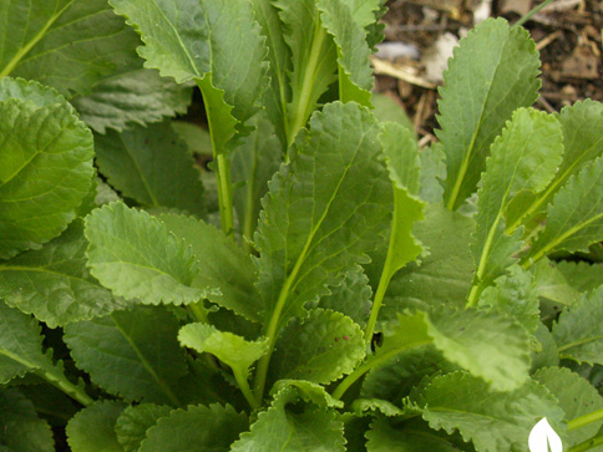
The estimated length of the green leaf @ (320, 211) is 82mm.
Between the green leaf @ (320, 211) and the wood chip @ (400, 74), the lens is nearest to the green leaf.
